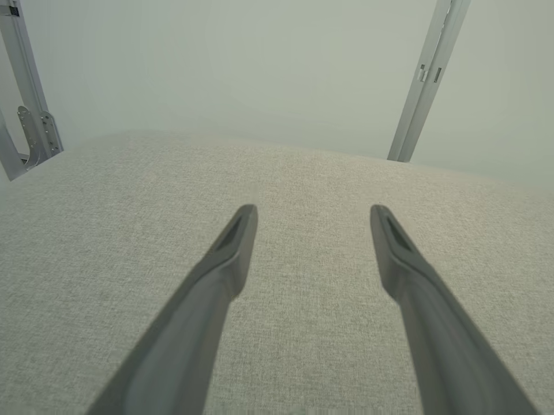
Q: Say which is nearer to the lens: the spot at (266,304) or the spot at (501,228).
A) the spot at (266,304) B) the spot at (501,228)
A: A
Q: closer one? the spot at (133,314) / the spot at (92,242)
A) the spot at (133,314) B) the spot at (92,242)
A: A
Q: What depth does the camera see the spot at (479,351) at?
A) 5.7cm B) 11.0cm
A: A
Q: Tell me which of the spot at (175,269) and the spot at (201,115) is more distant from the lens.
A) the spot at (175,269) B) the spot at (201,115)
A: B
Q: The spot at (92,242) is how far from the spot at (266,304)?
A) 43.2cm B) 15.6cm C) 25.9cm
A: B
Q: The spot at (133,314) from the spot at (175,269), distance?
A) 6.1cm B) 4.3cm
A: B
